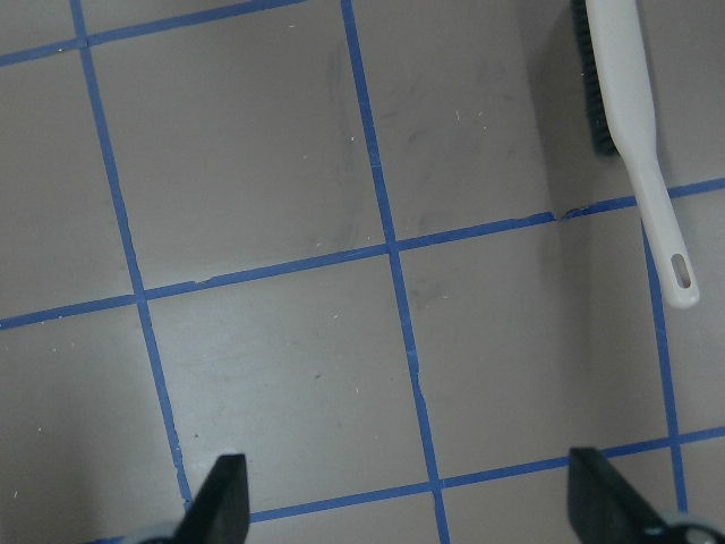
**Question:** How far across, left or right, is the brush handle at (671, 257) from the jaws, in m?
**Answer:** right: 0.228

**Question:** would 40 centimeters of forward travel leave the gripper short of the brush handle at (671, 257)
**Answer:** nope

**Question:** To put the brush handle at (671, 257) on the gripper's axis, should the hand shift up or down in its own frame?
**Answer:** up

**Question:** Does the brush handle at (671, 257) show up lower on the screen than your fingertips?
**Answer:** nope

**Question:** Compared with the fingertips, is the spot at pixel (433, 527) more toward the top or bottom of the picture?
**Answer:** bottom

